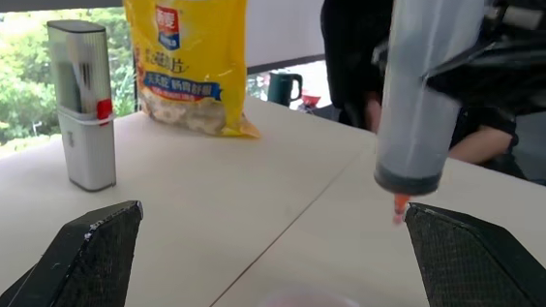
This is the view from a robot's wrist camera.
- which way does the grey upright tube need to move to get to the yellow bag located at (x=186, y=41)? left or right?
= right
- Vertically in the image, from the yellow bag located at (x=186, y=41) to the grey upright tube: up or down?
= down
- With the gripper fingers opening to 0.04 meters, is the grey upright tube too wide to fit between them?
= yes
